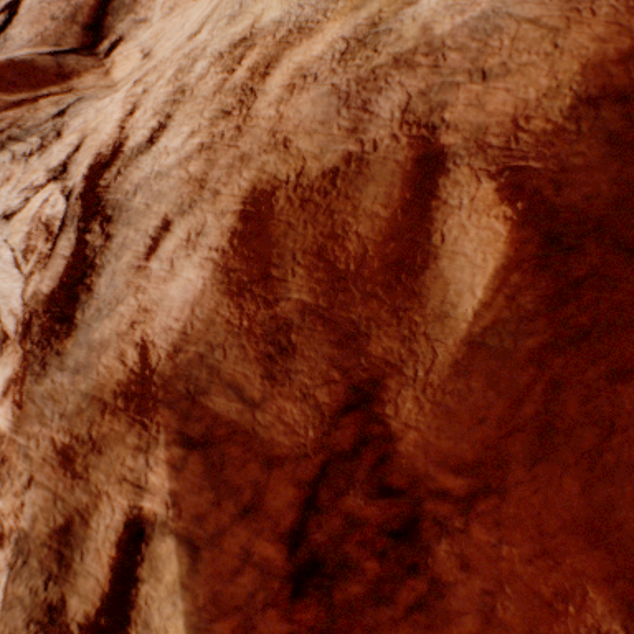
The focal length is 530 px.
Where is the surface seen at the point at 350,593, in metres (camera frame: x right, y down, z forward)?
(0.24, 1.95, 3.68)

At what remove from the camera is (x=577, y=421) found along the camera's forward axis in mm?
3496

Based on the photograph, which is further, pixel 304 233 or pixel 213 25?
pixel 213 25

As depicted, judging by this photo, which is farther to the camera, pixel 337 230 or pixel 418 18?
pixel 418 18

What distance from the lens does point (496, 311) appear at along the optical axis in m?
3.56

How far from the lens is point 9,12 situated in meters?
9.70

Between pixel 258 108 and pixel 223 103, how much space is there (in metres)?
0.43

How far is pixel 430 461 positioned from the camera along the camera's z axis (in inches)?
145

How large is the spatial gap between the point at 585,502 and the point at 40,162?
625cm

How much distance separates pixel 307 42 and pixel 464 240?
2.41 metres

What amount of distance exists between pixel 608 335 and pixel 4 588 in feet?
16.7

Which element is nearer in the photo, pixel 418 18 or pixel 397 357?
pixel 397 357

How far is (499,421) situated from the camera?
11.7ft

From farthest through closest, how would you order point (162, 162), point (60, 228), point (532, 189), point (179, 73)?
1. point (179, 73)
2. point (60, 228)
3. point (162, 162)
4. point (532, 189)

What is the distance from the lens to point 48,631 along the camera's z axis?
4043 millimetres

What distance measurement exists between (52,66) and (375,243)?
730 centimetres

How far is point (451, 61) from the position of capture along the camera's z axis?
392 cm

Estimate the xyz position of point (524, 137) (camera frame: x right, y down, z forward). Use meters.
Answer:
(1.41, -1.21, 3.63)

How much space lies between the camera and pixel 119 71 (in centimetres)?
812

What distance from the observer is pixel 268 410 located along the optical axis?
392 cm

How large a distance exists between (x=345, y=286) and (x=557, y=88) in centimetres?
196

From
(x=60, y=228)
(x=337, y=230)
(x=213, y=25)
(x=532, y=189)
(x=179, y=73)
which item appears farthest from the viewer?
(x=213, y=25)

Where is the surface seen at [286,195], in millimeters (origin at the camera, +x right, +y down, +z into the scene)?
(-233, -916, 4020)
